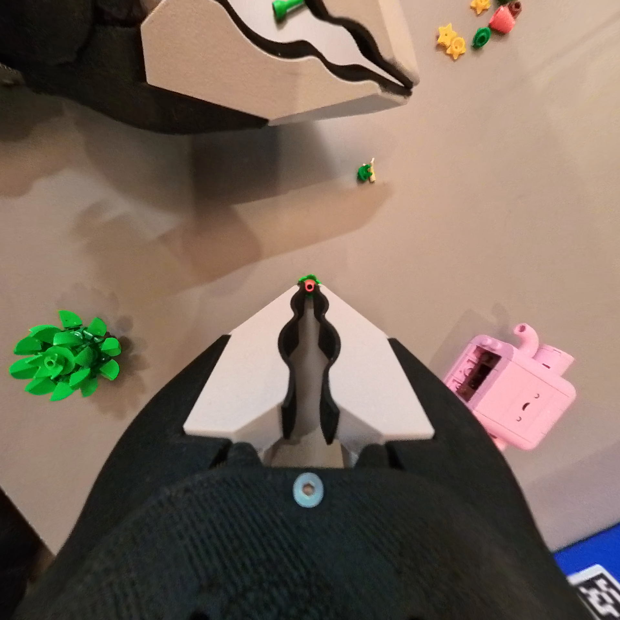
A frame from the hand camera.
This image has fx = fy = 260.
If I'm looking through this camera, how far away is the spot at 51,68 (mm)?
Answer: approx. 77 millimeters
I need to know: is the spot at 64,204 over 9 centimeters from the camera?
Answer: yes
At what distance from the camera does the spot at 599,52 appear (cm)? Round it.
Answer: approx. 14 centimeters
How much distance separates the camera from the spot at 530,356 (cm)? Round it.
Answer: approx. 15 centimeters
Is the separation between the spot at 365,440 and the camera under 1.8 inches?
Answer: no
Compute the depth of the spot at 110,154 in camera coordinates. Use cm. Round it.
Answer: approx. 15 centimeters
